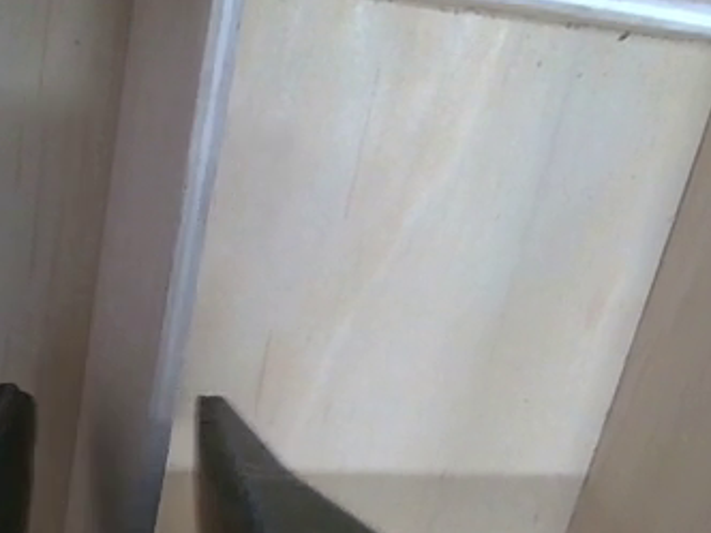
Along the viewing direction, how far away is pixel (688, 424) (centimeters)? Depth: 18.5 cm.
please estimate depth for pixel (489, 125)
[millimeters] Close to 171 mm.
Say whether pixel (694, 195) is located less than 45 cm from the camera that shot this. Yes
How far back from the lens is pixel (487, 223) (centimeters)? It's 17.8 cm away.
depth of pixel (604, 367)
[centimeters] About 20.0 cm from the camera.
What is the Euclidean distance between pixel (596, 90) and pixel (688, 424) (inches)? Roughly 2.5 in in a straight line.
